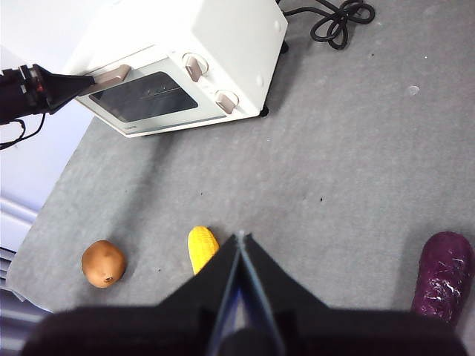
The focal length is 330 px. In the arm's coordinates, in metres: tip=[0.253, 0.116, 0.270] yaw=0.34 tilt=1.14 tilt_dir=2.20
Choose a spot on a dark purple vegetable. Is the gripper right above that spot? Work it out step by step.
Dark purple vegetable: at (447, 259)
Spot straight below the gripper: below the image
Offset right in the image ≈ 0.076 m
Offset up in the image ≈ 0.062 m
Image right, in the arm's axes = (cos(yaw), sin(yaw)) = (cos(0.34), sin(0.34)) = (0.943, 0.333)
Image up, in the arm's axes = (-sin(yaw), cos(yaw)) = (-0.333, 0.943)
Move = offset right * image right + offset up * image up = 0.076 * (0.943, 0.333) + 0.062 * (-0.333, 0.943) = (0.051, 0.084) m
Target = tip + move = (0.253, 0.116) + (0.051, 0.084) = (0.304, 0.200) m
Distance to move = sqrt(0.051^2 + 0.084^2) = 0.098 m
Lined up (within 0.02 m)? 0.098 >= 0.02, so no
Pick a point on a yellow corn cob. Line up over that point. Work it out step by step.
Yellow corn cob: at (203, 246)
Spot straight below the gripper: below the image
Offset right in the image ≈ -0.195 m
Offset up in the image ≈ 0.150 m
Image right, in the arm's axes = (cos(yaw), sin(yaw)) = (cos(0.34), sin(0.34)) = (0.943, 0.333)
Image up, in the arm's axes = (-sin(yaw), cos(yaw)) = (-0.333, 0.943)
Move = offset right * image right + offset up * image up = -0.195 * (0.943, 0.333) + 0.150 * (-0.333, 0.943) = (-0.234, 0.077) m
Target = tip + move = (0.253, 0.116) + (-0.234, 0.077) = (0.019, 0.193) m
Distance to move = sqrt((-0.234)^2 + 0.077^2) = 0.246 m
Already lined up (within 0.02 m)? 0.246 >= 0.02, so no
